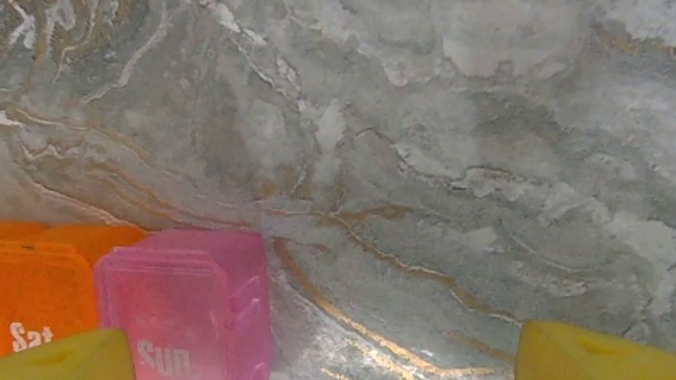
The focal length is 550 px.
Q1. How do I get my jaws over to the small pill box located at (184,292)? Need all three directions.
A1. Approximately 2.5 centimeters to the left, 0.6 centimeters up and 0.8 centimeters forward.

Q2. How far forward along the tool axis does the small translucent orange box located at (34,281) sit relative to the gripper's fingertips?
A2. That'd be 1.7 centimeters.

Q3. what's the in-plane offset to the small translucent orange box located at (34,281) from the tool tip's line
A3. 5.7 centimeters to the left and 0.2 centimeters up should do it.

